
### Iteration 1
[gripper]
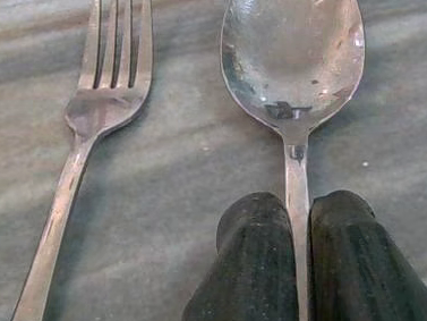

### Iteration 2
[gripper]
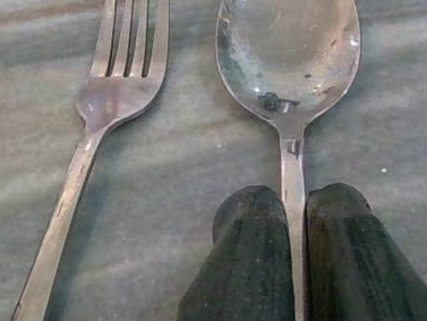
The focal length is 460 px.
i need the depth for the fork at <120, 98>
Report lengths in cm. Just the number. 13.0
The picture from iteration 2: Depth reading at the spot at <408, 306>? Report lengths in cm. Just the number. 6.3
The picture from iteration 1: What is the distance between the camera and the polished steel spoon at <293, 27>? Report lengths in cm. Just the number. 13.3
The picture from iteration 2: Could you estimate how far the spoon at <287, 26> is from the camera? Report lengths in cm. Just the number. 13.2
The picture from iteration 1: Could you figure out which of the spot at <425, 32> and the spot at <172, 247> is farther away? spot at <425, 32>
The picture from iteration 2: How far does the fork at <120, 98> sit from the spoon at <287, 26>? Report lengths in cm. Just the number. 5.1
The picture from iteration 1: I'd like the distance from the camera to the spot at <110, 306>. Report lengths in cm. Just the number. 9.8
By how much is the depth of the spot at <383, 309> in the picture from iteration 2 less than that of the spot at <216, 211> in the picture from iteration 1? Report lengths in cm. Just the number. 4.8
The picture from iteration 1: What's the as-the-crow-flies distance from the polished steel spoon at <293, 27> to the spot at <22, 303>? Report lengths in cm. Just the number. 9.9
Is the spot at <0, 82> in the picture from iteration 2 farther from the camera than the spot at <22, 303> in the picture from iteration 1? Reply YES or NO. YES
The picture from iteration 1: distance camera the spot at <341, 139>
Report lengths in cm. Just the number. 12.0
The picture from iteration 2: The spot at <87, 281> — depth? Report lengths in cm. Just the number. 10.0
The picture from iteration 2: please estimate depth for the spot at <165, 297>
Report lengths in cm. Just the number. 9.5
